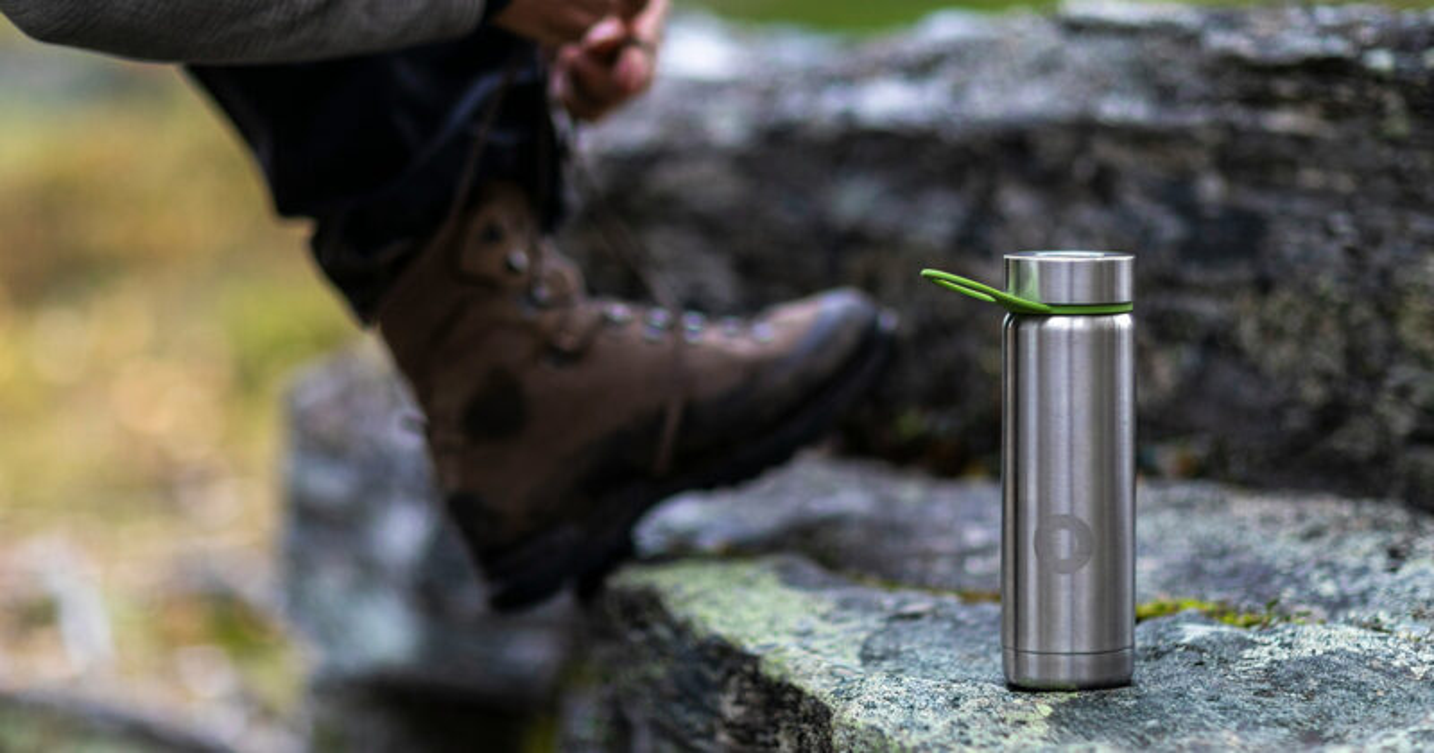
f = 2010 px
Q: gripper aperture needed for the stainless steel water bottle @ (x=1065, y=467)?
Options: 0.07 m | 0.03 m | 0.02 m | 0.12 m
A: 0.07 m
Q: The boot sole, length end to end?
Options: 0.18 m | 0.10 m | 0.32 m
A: 0.32 m
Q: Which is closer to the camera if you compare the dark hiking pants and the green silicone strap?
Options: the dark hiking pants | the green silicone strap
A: the green silicone strap
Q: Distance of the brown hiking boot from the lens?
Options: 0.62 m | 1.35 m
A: 1.35 m
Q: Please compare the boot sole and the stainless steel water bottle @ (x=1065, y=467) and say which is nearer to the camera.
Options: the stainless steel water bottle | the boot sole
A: the stainless steel water bottle
